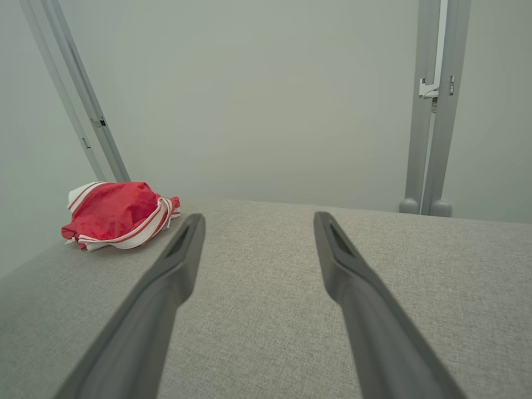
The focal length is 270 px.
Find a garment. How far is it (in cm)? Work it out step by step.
Pixel: (120, 212)
Edge pixels: (72, 216), (179, 216)
Span in pixels = 179 − 72 = 107 px
Real span ≈ 16.6 cm
Depth = focal length × real span / span in pixels = 270 × 16.6 / 107 = 41.9 cm
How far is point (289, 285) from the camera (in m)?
0.284
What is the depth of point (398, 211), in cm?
66.0
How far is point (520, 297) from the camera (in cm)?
22.3
